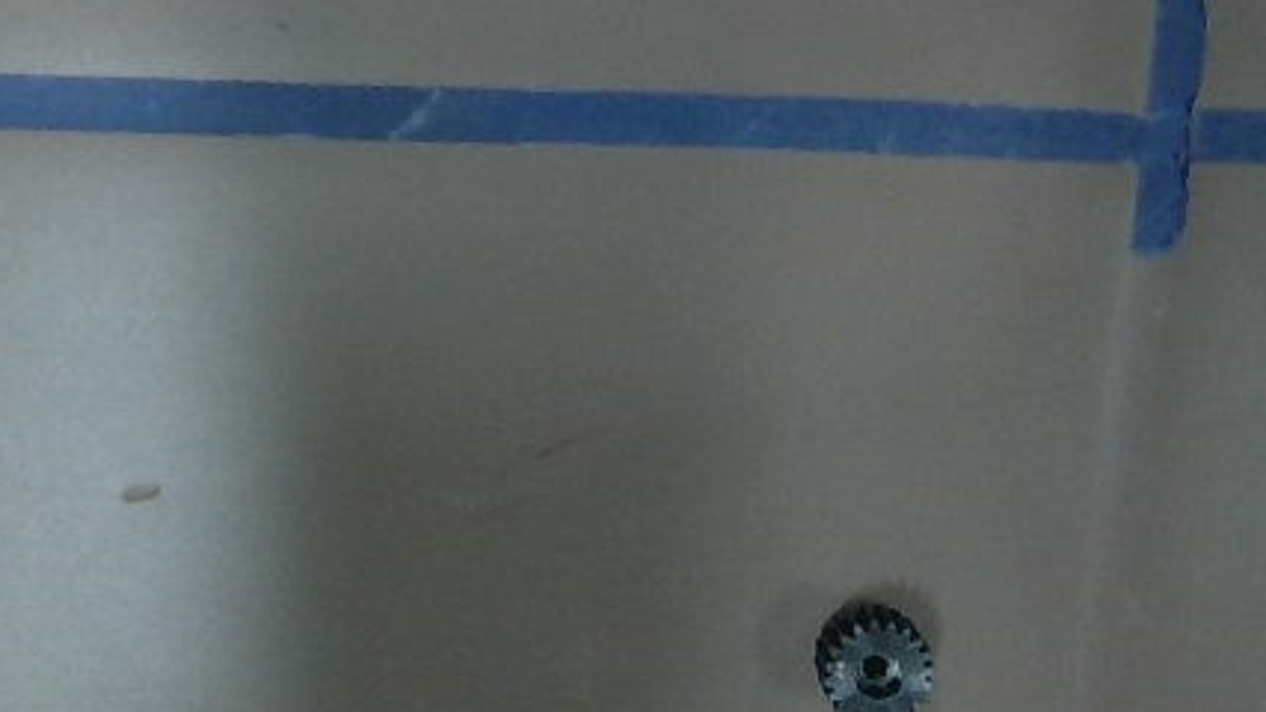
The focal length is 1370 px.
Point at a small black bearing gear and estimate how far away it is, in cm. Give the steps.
Location: (870, 657)
Edges: (822, 686), (923, 636)
Apparent size = √((923 − 822)² + (686 − 636)²) = 113 px
Real size ≈ 2.2 cm
Depth = focal length × real size / apparent size = 1370 × 2.2 / 113 = 26.7 cm
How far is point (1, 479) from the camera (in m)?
0.263
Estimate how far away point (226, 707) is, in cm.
27.2
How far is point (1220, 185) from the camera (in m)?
0.256
